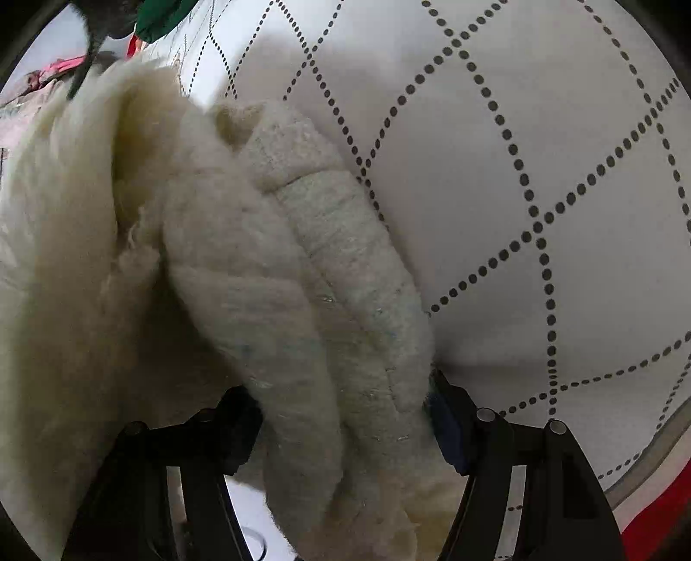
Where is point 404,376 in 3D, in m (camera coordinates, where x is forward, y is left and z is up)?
(0.083, -0.020, -0.026)

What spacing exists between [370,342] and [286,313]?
0.03 metres

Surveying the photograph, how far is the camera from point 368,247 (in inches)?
3.27

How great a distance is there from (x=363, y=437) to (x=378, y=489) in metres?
0.03

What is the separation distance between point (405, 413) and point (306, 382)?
0.04 m

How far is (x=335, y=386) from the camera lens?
0.08 metres

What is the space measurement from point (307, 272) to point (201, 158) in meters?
0.05

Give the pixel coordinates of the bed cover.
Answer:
(539, 151)

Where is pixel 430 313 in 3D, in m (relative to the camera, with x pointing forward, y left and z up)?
(0.093, -0.031, -0.006)

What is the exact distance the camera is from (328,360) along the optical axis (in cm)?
8.2

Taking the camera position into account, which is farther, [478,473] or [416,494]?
[416,494]

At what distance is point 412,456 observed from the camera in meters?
0.09

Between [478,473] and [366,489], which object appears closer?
[478,473]

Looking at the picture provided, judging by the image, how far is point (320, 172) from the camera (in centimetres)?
8.0

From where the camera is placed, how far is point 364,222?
84 millimetres

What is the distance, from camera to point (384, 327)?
83mm

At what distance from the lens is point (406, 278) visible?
89 mm
